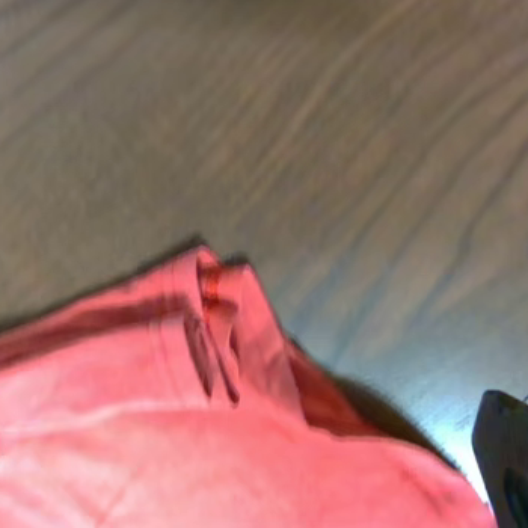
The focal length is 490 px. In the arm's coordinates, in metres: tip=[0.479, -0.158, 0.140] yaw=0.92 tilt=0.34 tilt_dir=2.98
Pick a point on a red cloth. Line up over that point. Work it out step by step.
Red cloth: pixel (175, 423)
Spot straight below the gripper: (280, 289)
Offset right in the picture ≈ -0.054 m
Offset up in the picture ≈ -0.076 m
Picture right, in the arm's axes = (cos(yaw), sin(yaw)) = (cos(0.92), sin(0.92)) = (0.606, 0.796)
Picture up, in the arm's axes = (-sin(yaw), cos(yaw)) = (-0.796, 0.606)
Move = offset right * picture right + offset up * picture up = -0.054 * (0.606, 0.796) + (-0.076) * (-0.796, 0.606) = (0.028, -0.089) m
Target = tip + move = (0.479, -0.158) + (0.028, -0.089) = (0.507, -0.247) m
Length of the move = sqrt(0.028^2 + (-0.089)^2) = 0.093 m
Already lined up (within 0.02 m)? 0.093 >= 0.02, so no
